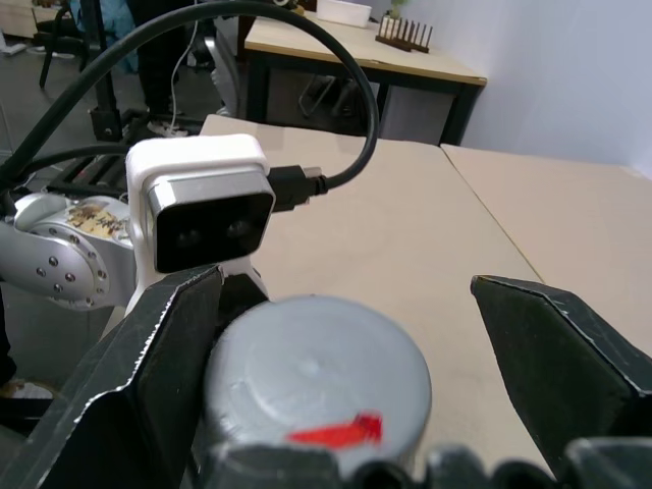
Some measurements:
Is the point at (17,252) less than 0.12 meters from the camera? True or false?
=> false
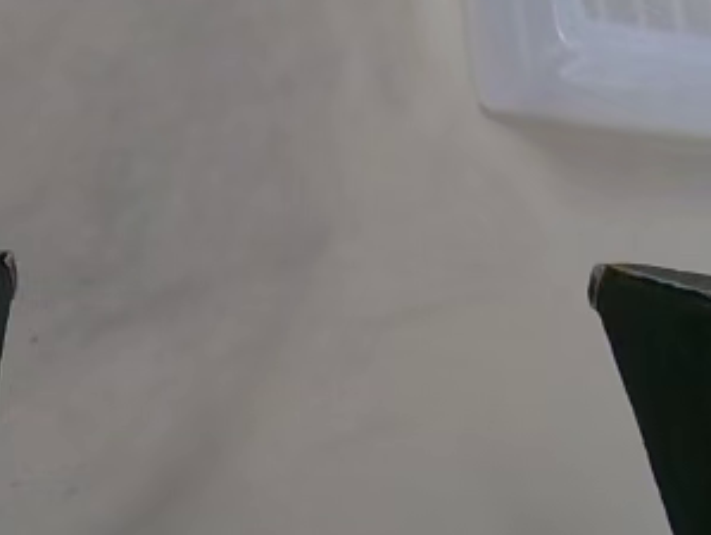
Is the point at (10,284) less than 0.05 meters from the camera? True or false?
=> false
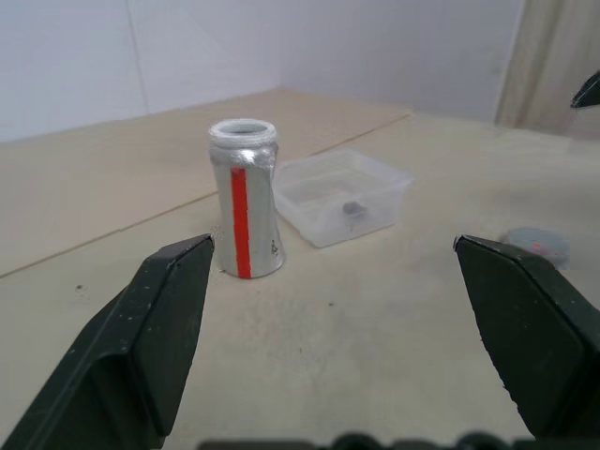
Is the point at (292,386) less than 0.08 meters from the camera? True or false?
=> false
